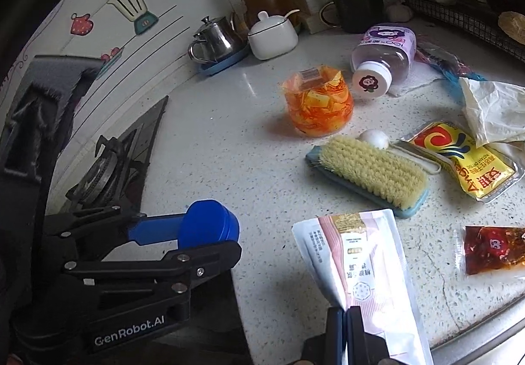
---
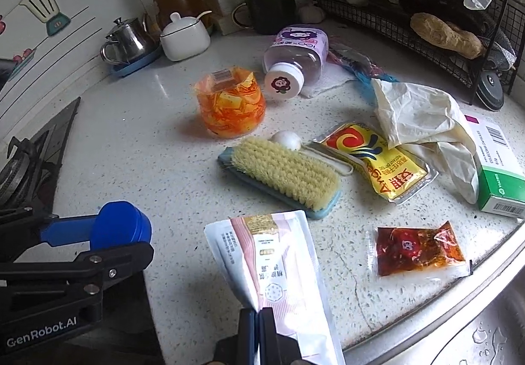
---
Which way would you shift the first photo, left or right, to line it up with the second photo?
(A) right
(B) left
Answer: B
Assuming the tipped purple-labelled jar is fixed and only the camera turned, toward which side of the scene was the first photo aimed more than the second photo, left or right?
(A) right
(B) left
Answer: B
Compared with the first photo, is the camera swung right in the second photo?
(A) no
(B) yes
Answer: B
